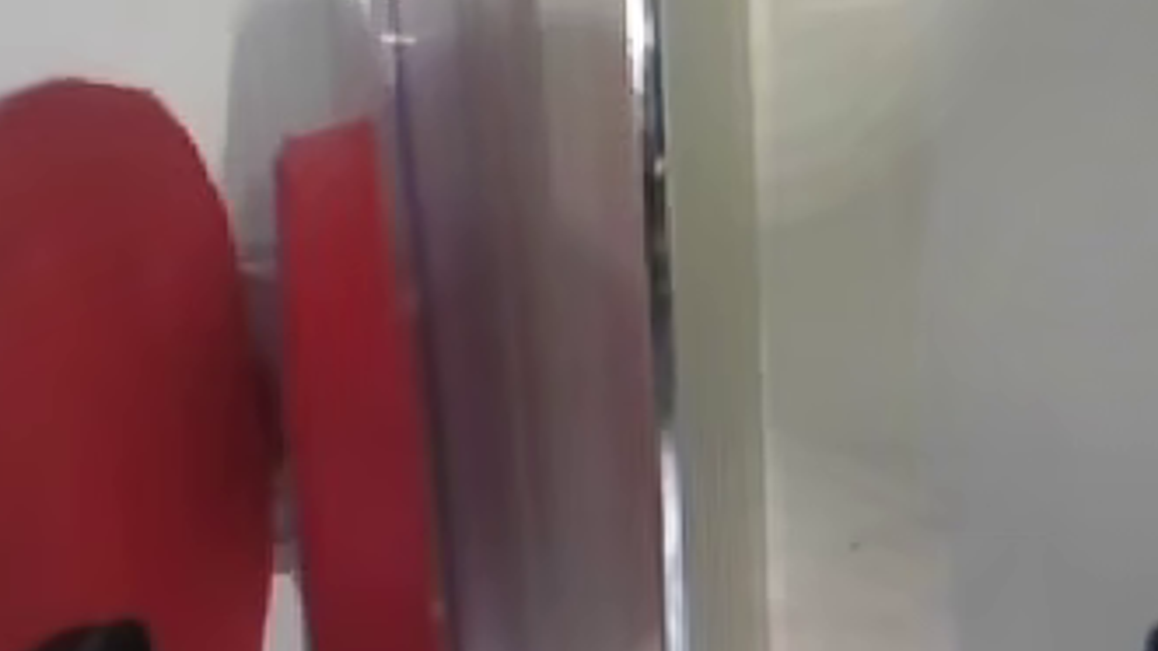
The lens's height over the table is 0.18 meters.
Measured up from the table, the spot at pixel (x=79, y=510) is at 0.06 meters.
